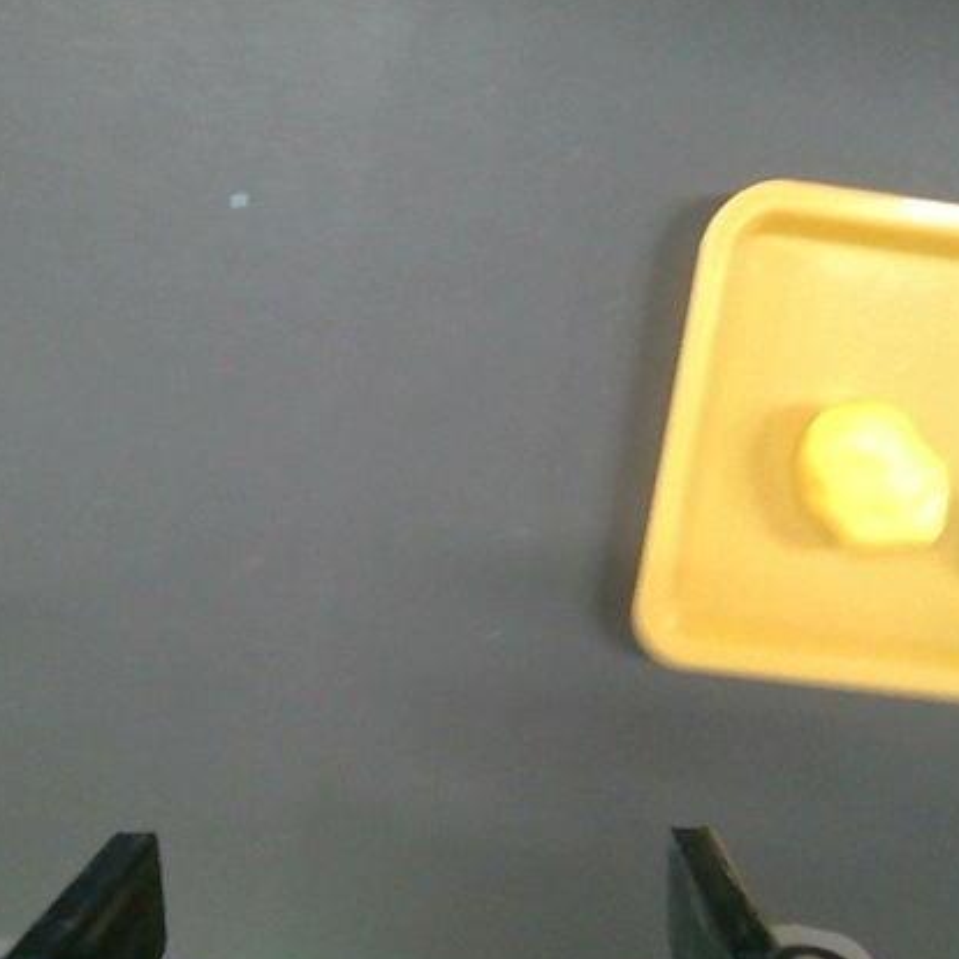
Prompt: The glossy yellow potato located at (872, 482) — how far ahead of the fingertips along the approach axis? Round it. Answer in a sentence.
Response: Ignoring sideways offset, the glossy yellow potato located at (872, 482) is ahead of the fingertips along the approach axis by 30 centimetres.

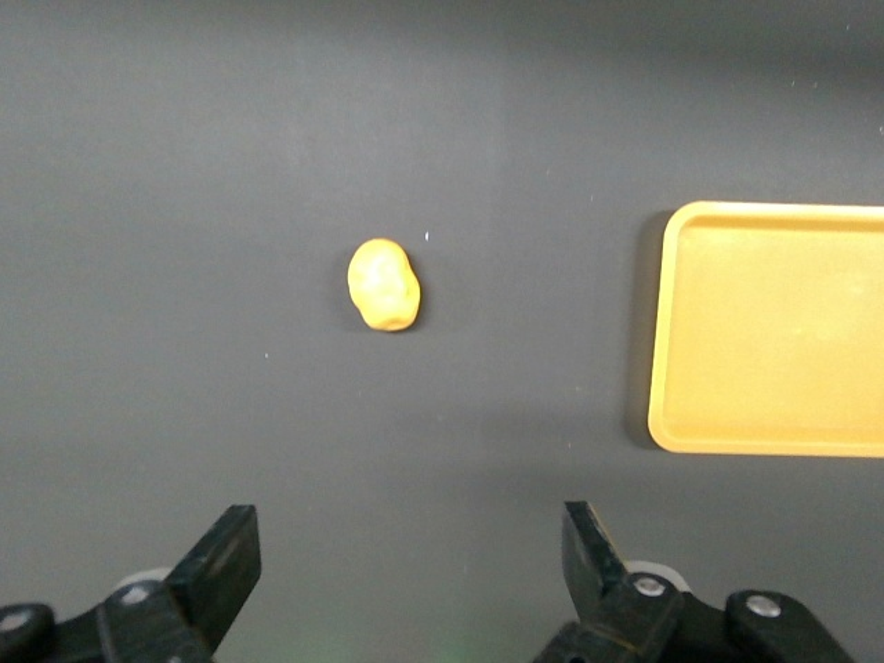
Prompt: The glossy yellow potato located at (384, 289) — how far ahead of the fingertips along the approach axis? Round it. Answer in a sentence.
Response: Ignoring sideways offset, the glossy yellow potato located at (384, 289) is ahead of the fingertips along the approach axis by 37 centimetres.

